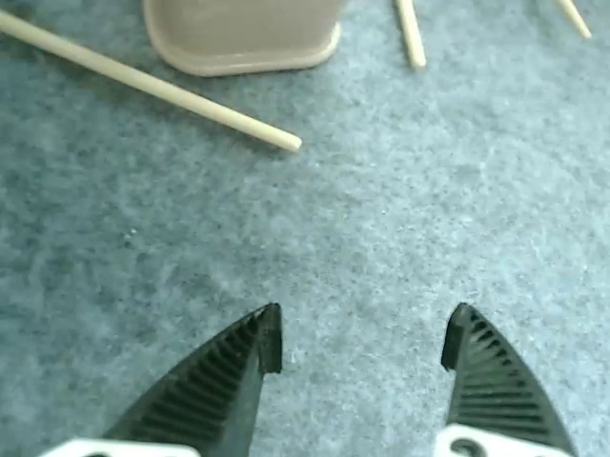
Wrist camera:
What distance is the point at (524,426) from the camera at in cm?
8.1 cm.

